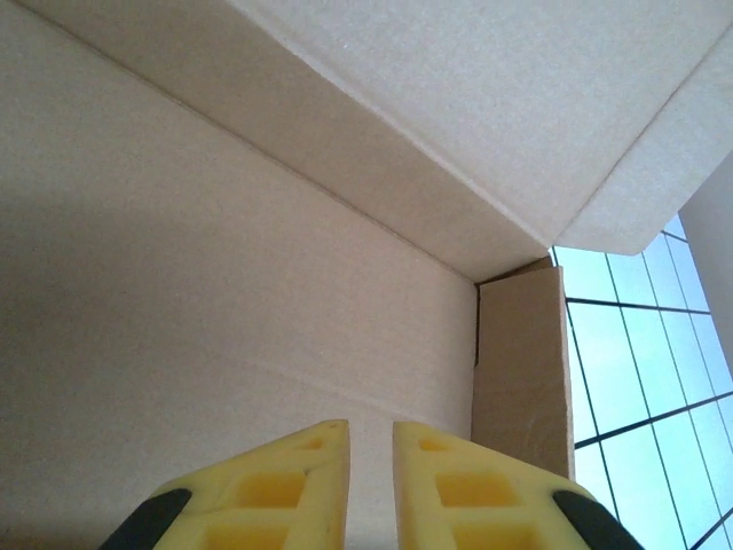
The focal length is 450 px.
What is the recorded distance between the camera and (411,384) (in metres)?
0.22

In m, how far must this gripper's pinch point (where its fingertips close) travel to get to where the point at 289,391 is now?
0.09

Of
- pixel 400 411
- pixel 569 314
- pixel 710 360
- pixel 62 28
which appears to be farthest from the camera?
pixel 710 360

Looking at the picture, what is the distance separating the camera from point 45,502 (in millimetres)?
120

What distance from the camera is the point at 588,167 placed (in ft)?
0.71

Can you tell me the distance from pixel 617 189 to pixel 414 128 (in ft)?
0.41

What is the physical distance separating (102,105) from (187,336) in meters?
0.09

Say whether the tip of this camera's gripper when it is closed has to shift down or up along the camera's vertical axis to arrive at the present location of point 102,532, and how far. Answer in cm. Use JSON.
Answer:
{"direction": "down", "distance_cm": 3.7}

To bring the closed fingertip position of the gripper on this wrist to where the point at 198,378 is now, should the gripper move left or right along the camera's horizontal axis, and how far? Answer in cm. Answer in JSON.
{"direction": "left", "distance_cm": 5.8}

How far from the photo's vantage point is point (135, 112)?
16.7 centimetres

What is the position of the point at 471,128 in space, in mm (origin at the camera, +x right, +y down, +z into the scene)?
(44, -61, 187)

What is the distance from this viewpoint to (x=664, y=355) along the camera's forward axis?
1.444 feet

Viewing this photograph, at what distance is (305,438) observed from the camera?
8.2cm

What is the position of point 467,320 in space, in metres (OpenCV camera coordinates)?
(0.059, 0.024, 0.258)

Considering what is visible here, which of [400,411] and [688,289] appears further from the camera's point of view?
[688,289]

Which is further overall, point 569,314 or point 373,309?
point 569,314

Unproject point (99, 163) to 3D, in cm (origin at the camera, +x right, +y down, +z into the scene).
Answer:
(-9.1, -3.9, 15.4)

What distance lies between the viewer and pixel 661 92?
8.12 inches

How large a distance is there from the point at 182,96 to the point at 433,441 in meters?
0.16

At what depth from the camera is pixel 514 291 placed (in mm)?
251

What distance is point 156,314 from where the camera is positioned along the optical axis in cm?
15.2

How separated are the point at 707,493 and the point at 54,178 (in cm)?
53.9

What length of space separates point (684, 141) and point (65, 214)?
27.6 centimetres

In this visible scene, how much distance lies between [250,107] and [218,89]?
13mm

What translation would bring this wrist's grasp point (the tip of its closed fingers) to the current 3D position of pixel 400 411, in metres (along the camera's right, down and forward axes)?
(0.015, 0.027, 0.113)

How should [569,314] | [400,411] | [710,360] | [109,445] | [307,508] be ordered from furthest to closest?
[710,360], [569,314], [400,411], [109,445], [307,508]

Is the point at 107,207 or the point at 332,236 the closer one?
the point at 107,207
